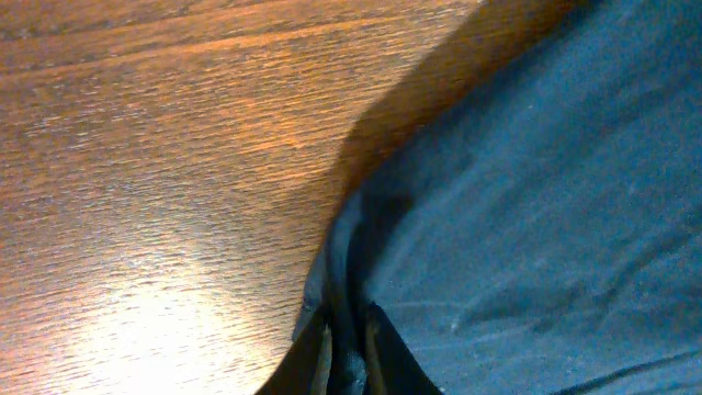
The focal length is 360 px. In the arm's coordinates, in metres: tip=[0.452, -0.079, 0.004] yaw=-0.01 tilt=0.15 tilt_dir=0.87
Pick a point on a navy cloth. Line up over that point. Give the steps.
Navy cloth: pixel (516, 236)
Spot straight below the gripper: (348, 324)
Offset right in the image ≈ 0.049 m
Offset up in the image ≈ 0.019 m
Image right, in the arm's axes = (cos(yaw), sin(yaw)) = (cos(-0.01), sin(-0.01)) = (1.000, -0.010)
Image up, in the arm's axes = (-sin(yaw), cos(yaw)) = (0.010, 1.000)
Move = offset right × image right + offset up × image up = 0.049 × (1.000, -0.010) + 0.019 × (0.010, 1.000) = (0.049, 0.019) m
Goal = tip + move = (0.452, -0.079) + (0.049, 0.019) = (0.501, -0.060) m
Distance to move = √(0.049² + 0.019²) = 0.053 m
Lined up already (within 0.02 m)? 0.053 ≥ 0.02, so no
